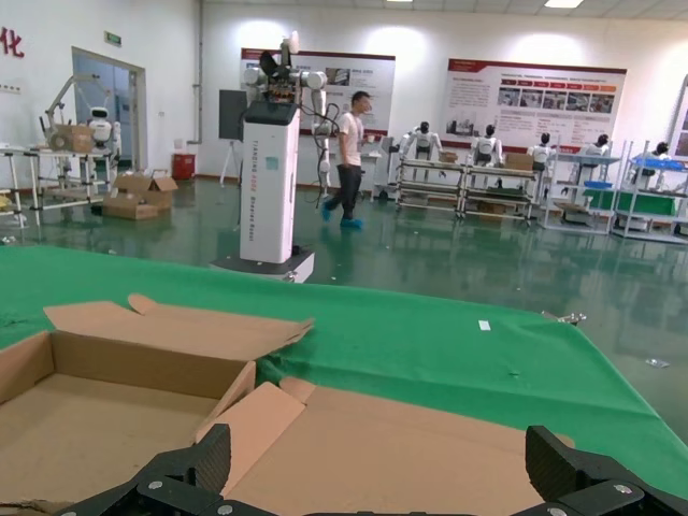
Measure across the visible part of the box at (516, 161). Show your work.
Physical size: about 37.6 cm
Opposite edges: (505, 160), (532, 163)
Apparent size = sqrt((532 - 505)^2 + (163 - 160)^2) = 27 px
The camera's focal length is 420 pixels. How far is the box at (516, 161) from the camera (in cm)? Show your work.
Depth = focal length * physical size / apparent size = 420 * 37.6 / 27 = 584.9 cm
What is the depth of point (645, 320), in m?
2.90
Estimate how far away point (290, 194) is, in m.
2.60
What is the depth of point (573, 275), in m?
3.77
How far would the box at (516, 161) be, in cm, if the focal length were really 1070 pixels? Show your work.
Depth = focal length * physical size / apparent size = 1070 * 37.6 / 27 = 1490.1 cm
